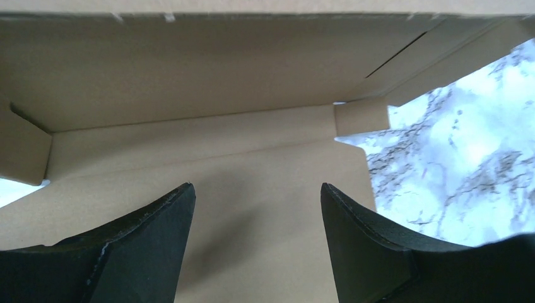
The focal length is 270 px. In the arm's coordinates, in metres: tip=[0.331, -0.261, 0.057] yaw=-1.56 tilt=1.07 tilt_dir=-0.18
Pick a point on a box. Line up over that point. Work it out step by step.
Box: at (166, 93)
Going straight down, the gripper lands at: (237, 191)
Error right in the picture ≈ -0.049 m
Error up in the picture ≈ 0.048 m
Picture right, in the arm's axes = (cos(yaw), sin(yaw)) = (cos(-1.56), sin(-1.56)) = (0.011, -1.000)
Picture up, in the arm's axes = (-sin(yaw), cos(yaw)) = (1.000, 0.011)
Move = error right × picture right + error up × picture up = -0.049 × (0.011, -1.000) + 0.048 × (1.000, 0.011) = (0.047, 0.050) m
Target = tip + move = (0.331, -0.261) + (0.047, 0.050) = (0.378, -0.211) m
Distance to move = √(0.047² + 0.050²) = 0.069 m
Lined up to begin with (within 0.02 m)? 0.069 ≥ 0.02, so no
